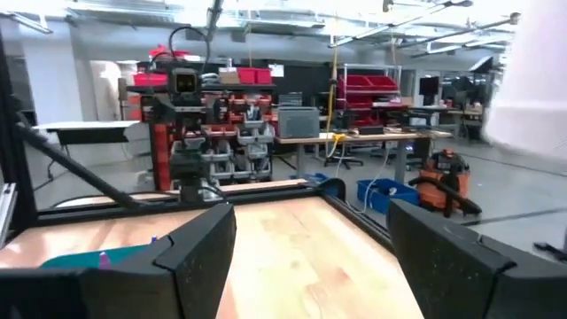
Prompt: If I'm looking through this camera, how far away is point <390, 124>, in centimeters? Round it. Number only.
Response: 403

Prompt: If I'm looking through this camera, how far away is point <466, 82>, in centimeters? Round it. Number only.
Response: 495

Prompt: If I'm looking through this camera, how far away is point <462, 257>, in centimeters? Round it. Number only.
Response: 7

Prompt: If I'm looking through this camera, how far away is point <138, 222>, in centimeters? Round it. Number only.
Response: 68

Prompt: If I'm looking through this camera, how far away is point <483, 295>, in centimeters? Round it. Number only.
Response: 6

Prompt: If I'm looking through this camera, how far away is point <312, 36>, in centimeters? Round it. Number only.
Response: 506

